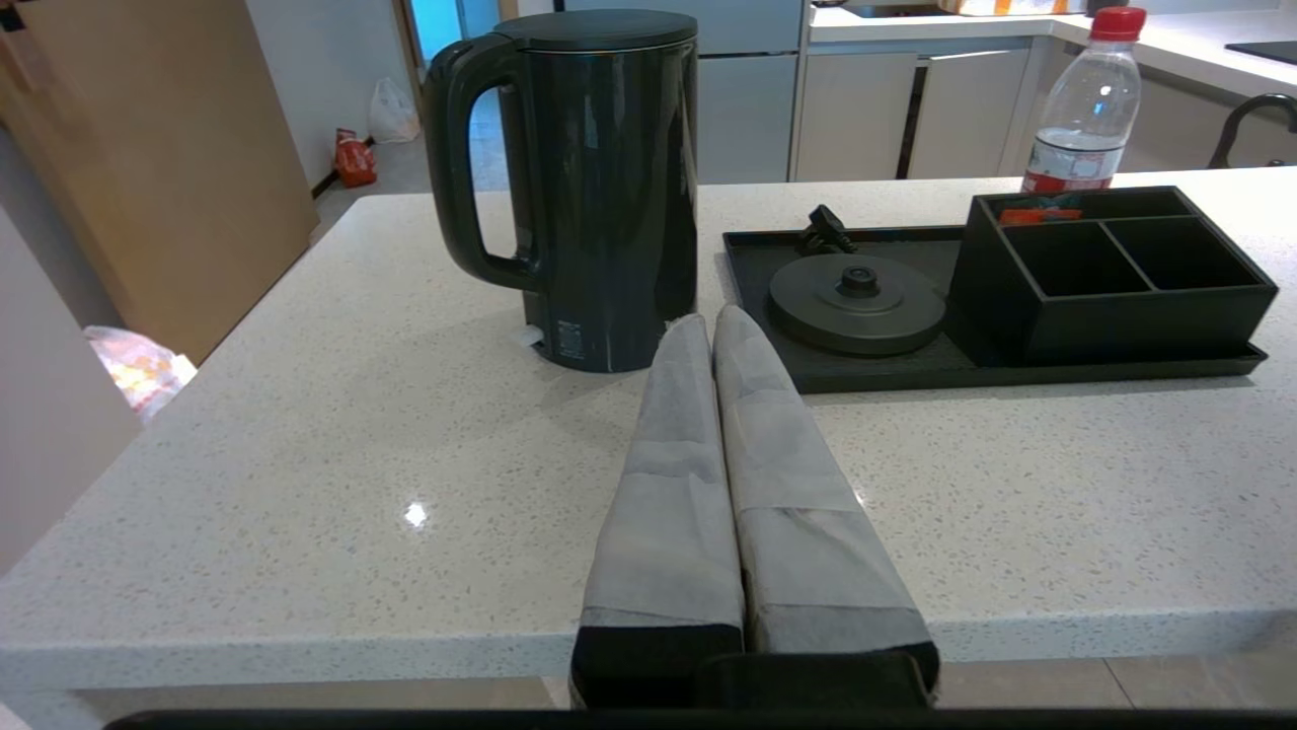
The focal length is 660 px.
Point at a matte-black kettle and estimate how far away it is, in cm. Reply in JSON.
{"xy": [592, 69], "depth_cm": 37.2}
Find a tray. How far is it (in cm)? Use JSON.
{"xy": [961, 361], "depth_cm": 49.0}
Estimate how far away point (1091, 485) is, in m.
0.39
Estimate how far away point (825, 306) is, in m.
0.53
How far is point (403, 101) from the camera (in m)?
3.92
